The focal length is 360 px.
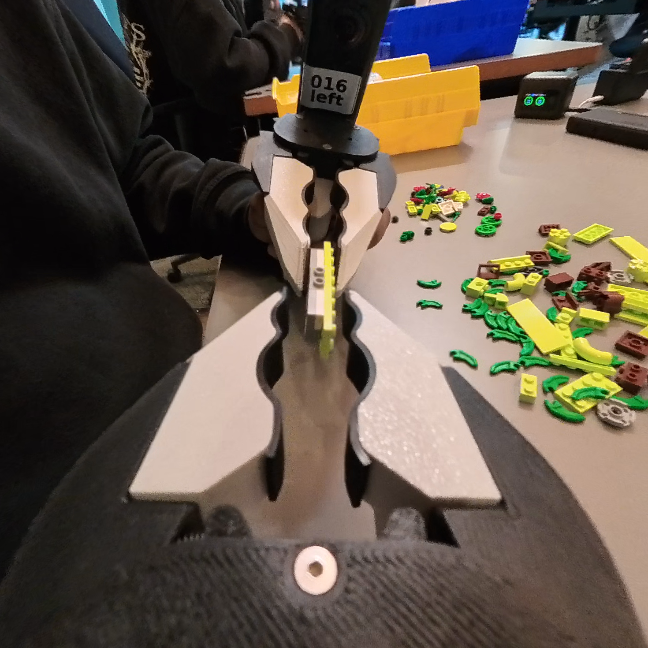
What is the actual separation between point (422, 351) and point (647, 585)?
0.141 m

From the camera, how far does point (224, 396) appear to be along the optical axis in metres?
0.083

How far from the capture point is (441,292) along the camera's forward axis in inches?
11.48

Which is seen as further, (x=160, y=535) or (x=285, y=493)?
(x=285, y=493)

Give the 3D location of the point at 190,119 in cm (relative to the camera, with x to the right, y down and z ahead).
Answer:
(-36.0, -54.8, 94.9)

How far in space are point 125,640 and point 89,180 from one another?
277 mm

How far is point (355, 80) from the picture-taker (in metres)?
0.231

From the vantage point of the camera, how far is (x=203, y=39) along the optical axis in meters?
0.763

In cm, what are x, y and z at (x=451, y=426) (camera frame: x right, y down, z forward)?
(2.7, 2.2, 7.7)

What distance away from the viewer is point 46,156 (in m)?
0.200

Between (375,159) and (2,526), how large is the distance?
0.275 m

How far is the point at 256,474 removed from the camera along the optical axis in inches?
2.70

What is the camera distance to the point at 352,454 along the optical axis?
0.076 m

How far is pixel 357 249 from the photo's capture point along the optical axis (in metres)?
0.185

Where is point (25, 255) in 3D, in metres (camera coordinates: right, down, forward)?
(-0.164, -0.037, 0.192)

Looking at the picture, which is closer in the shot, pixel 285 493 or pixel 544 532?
pixel 544 532

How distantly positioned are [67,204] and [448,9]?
850mm

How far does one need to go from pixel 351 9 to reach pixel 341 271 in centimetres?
14.7

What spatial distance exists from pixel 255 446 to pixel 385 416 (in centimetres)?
2.9

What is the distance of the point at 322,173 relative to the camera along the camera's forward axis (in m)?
0.239
